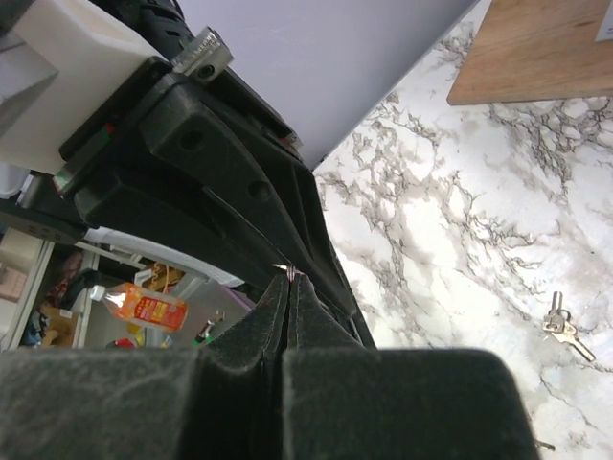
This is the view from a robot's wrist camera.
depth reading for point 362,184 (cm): 63.8
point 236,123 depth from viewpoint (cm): 13.7
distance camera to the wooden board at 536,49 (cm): 48.1
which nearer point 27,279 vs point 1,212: point 1,212
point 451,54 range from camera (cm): 60.8
